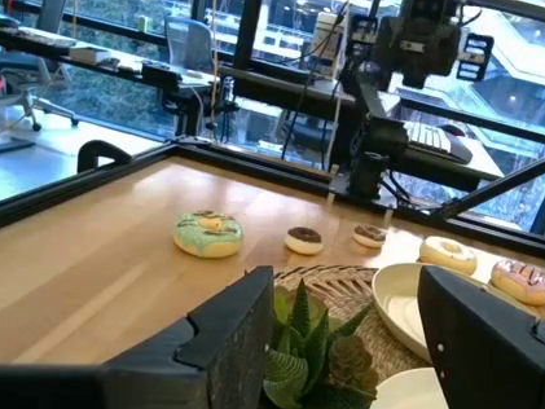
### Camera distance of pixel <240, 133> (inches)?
105.1 in

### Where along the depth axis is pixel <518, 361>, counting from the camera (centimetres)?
6.2 cm

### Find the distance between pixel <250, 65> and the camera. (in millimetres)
1280 mm

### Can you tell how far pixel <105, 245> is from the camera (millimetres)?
466 mm

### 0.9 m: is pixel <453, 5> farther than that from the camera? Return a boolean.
false

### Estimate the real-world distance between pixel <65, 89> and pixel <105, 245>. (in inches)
158.8 in

